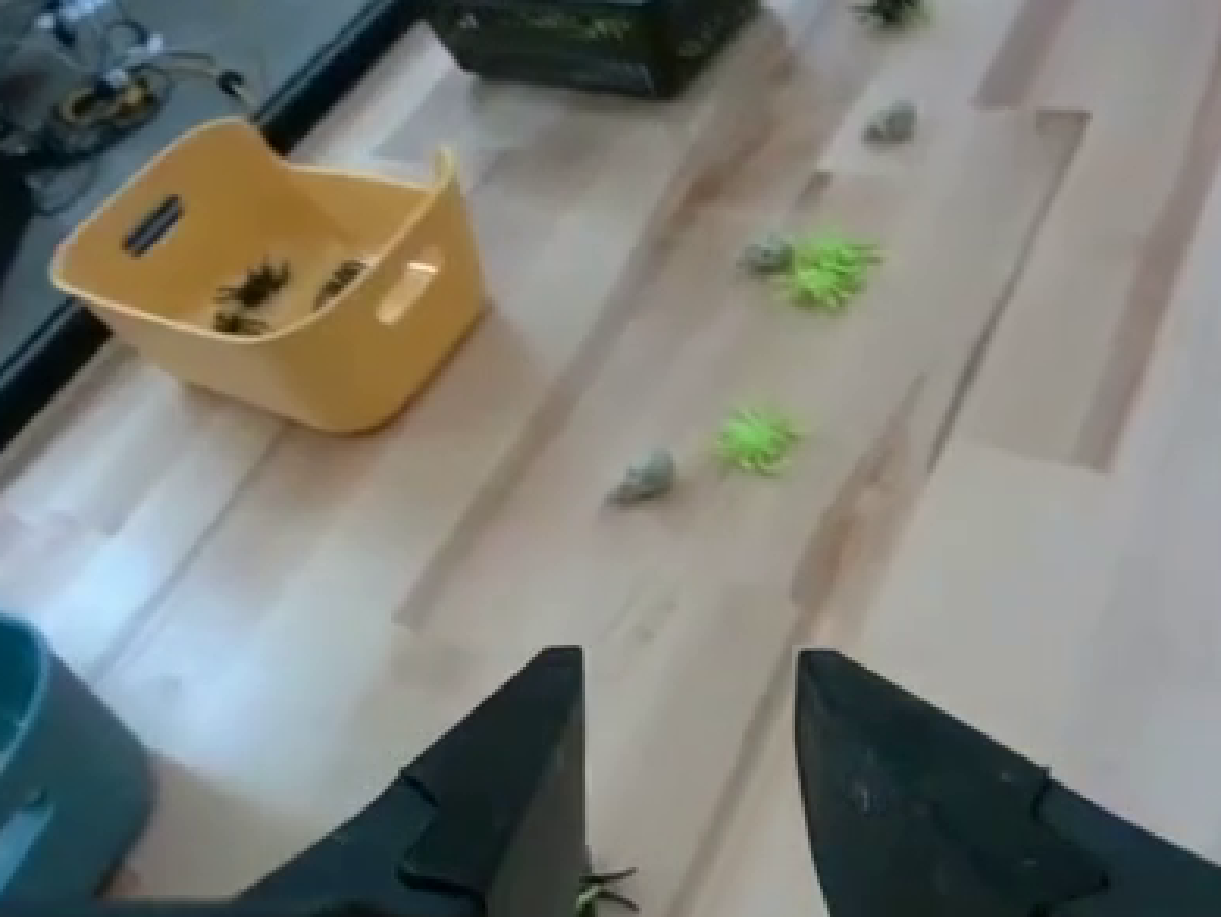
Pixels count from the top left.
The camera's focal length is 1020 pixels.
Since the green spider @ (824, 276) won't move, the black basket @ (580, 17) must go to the right in the image to meet it.
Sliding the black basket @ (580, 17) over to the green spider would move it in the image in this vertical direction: down.
